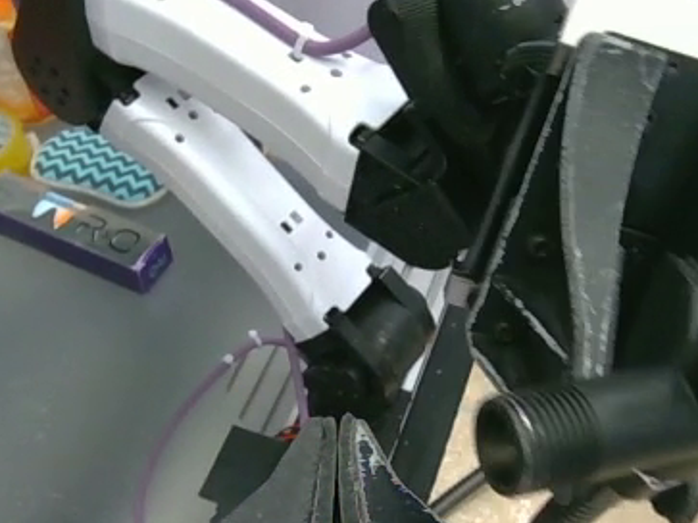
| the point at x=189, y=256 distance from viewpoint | 28.6 in |
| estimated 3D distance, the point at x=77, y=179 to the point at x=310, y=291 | 15.2 in |
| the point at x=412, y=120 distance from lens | 13.4 in |
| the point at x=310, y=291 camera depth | 19.1 in |
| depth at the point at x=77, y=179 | 30.1 in |
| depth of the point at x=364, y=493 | 3.9 in |
